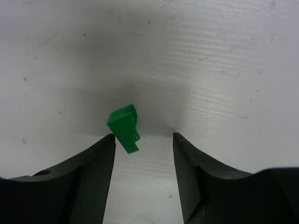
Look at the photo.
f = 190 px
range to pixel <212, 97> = 13.7 cm
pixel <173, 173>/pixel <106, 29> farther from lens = pixel <173, 173>
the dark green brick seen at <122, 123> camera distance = 13.1 cm
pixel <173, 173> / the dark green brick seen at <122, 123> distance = 7.9 cm
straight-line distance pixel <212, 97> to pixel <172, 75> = 3.4 cm
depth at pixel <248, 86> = 13.2 cm
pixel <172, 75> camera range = 12.9 cm
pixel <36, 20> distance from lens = 11.4 cm
